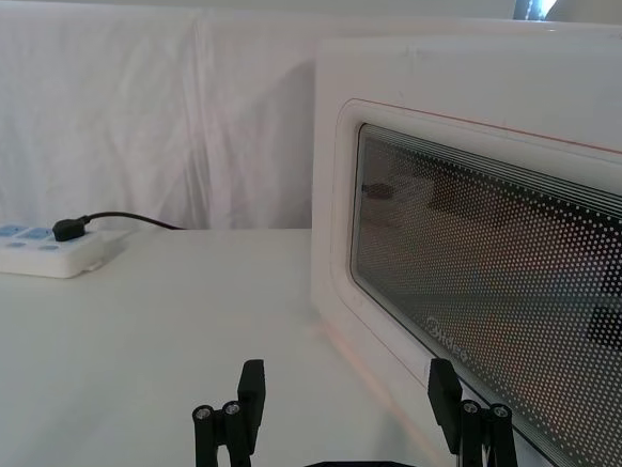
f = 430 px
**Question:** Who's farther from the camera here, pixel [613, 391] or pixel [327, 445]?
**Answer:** pixel [327, 445]

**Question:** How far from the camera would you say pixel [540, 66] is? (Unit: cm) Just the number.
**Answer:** 16.4

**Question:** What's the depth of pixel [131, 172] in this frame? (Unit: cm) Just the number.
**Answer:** 65.5

